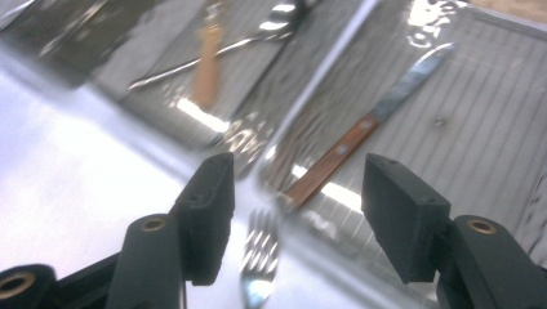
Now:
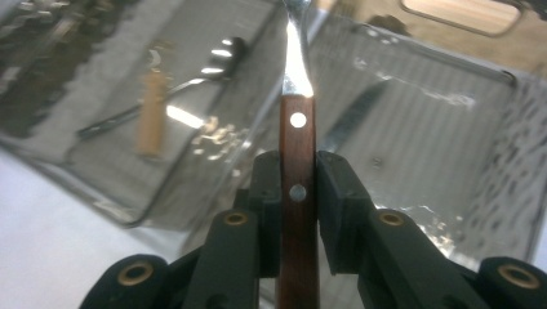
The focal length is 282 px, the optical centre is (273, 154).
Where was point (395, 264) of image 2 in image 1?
on the gripper
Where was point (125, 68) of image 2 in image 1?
[181, 26]
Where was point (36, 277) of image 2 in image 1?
[87, 216]
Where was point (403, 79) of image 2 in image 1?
[465, 44]
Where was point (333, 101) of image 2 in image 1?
[393, 62]
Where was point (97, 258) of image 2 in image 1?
[148, 201]
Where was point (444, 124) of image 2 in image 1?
[511, 87]
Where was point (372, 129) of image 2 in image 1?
[434, 90]
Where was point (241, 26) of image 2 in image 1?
out of view
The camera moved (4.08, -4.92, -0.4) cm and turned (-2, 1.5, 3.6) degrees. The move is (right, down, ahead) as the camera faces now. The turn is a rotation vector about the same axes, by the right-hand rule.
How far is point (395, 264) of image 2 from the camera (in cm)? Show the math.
Same point in image 1: it moves with the camera, so can't triangulate
Estimated depth ≈ 5.3 cm
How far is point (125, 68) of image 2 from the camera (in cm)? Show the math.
Same point in image 1: (181, 26)
Lens distortion: small
Corrected for the turn = (181, 26) rotated by (2, -1.5, -3.6) degrees = (163, 19)
Parallax in y = 19 − 68 = -49 px
Pixels from centre = 19 − 154 = -135 px
Depth = (focal length × move down − pixels from centre × move ahead) / parallax = (282 × (-4.92) − (-135) × (-0.4)) / (-49) = (-1387.44 − 54) / (-49) = -1441.44 / (-49) = 29.4 cm
